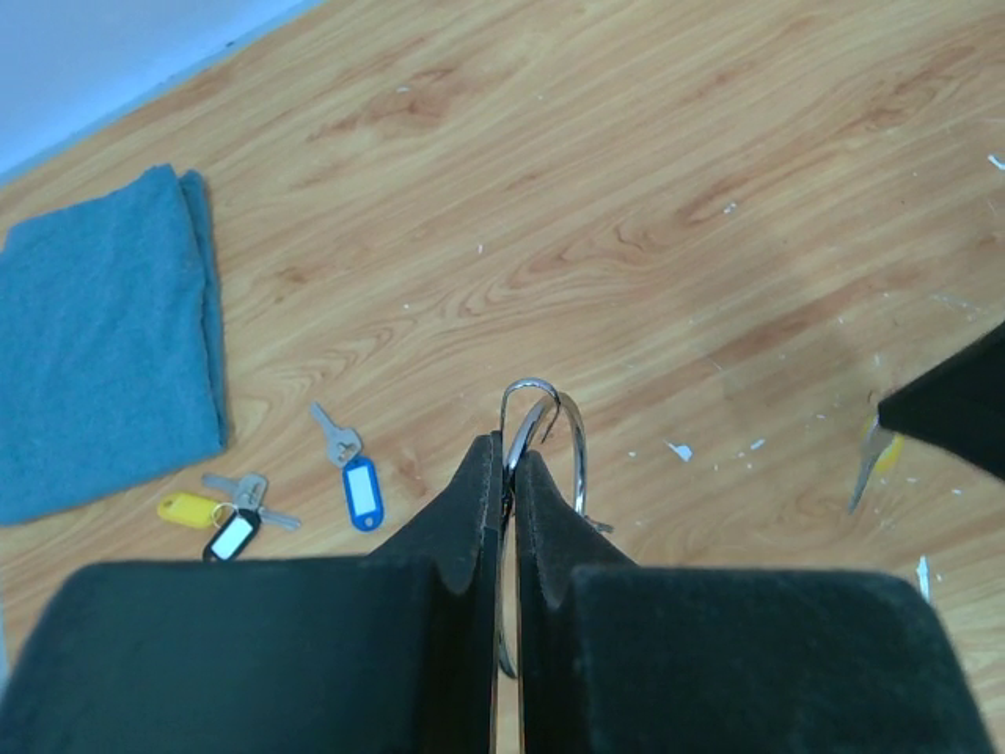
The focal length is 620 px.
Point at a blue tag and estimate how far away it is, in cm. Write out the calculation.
Position in the image: (361, 483)
Endpoints: (355, 458), (370, 530)
Size in pixels = sqrt((370 - 355)^2 + (530 - 458)^2) = 74 px
Physical size: about 4.7 cm
Distance from the camera = focal length * physical size / size in pixels = 620 * 4.7 / 74 = 39.4 cm
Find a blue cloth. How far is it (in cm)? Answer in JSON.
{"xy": [113, 401], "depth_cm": 44.6}
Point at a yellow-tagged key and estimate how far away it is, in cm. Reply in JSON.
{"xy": [186, 509], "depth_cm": 41.6}
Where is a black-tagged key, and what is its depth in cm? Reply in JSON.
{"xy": [239, 530], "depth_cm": 40.6}
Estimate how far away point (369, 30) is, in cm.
50.8
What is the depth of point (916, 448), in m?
0.329
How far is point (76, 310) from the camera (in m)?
0.476
